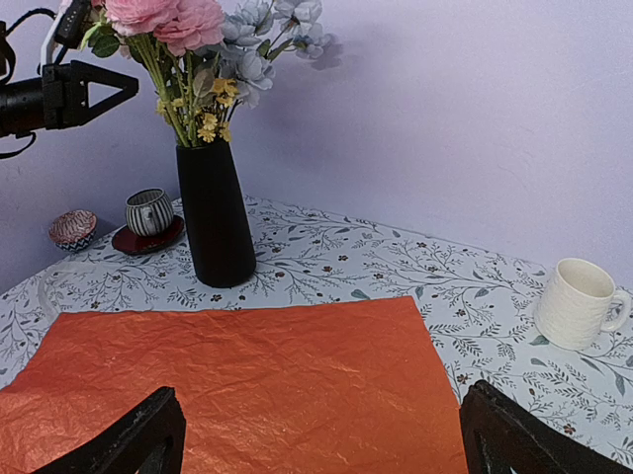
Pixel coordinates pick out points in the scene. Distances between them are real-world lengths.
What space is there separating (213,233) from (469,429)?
413 mm

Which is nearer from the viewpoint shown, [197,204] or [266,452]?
[266,452]

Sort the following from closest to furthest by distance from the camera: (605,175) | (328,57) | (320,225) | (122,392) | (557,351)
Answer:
(122,392) → (557,351) → (605,175) → (328,57) → (320,225)

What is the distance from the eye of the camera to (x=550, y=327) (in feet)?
1.131

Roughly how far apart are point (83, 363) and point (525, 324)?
1.921 ft

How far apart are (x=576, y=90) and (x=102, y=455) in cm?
59.0

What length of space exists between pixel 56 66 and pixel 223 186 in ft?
0.850

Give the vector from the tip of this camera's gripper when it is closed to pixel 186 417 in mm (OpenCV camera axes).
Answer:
(-136, 133, 198)

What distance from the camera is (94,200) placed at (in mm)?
673

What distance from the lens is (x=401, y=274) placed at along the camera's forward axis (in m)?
0.507

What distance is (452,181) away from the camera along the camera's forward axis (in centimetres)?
53.9

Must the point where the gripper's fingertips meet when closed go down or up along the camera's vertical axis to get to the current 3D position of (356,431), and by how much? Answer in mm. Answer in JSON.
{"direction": "down", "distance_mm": 133}

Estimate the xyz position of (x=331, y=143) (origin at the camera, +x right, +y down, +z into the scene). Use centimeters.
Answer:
(2.6, -17.7, 63.4)

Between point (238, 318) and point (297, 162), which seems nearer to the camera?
point (238, 318)

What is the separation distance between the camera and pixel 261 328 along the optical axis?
0.412 meters

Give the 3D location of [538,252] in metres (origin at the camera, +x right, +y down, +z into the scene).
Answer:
(0.381, 0.029, 0.497)

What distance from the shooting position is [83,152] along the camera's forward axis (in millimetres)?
618

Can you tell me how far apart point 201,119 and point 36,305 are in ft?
1.437

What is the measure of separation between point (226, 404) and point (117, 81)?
0.354m

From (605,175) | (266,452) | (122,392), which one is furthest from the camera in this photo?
(605,175)

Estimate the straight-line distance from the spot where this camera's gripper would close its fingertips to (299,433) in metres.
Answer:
0.232

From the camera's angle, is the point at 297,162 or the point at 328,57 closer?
the point at 328,57

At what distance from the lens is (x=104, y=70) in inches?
10.47

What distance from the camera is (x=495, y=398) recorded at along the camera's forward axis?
0.078 metres

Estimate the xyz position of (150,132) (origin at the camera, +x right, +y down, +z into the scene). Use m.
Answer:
(-0.429, -0.263, 0.765)

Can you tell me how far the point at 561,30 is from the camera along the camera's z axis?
336 mm

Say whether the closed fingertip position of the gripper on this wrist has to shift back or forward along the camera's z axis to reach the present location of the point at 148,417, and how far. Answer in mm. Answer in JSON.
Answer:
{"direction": "back", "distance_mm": 18}
